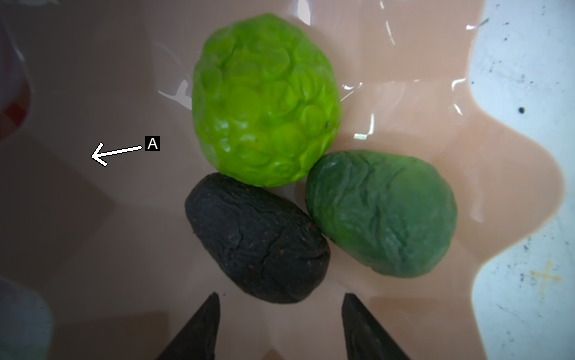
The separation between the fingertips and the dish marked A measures 12 centimeters.
